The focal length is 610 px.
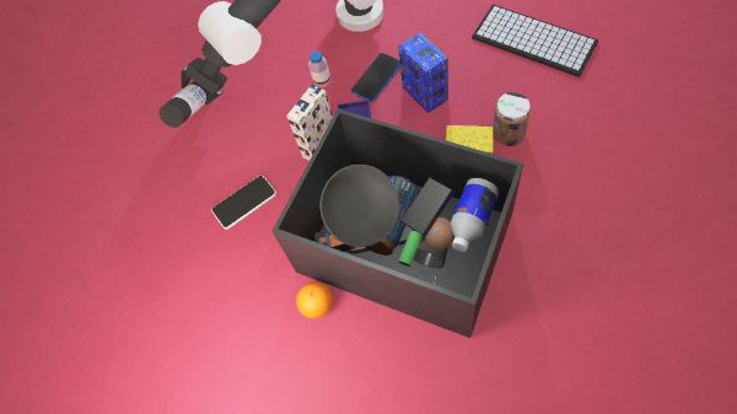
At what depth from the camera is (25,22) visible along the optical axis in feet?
5.916

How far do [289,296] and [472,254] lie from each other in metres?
0.406

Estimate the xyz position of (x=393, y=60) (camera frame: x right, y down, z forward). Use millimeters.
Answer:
(67, -386, 1578)

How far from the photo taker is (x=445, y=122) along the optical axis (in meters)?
1.483

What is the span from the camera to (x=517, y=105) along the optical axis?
1341 millimetres

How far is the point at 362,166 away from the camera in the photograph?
3.831 ft

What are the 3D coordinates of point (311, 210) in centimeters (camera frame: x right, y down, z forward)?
(-12.0, 0.8, 128.9)

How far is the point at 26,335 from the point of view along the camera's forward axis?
53.26 inches

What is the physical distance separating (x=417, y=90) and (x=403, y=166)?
232 millimetres

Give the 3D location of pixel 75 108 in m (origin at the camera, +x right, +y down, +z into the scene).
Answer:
(-0.783, -0.263, 1.630)

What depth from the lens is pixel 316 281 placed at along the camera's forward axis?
1.334 meters

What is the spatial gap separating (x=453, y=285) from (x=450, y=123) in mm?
418

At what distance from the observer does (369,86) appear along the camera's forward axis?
1.548 m

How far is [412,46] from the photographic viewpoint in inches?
54.91

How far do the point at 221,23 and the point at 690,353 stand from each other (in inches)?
46.62

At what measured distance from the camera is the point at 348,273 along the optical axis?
1191mm
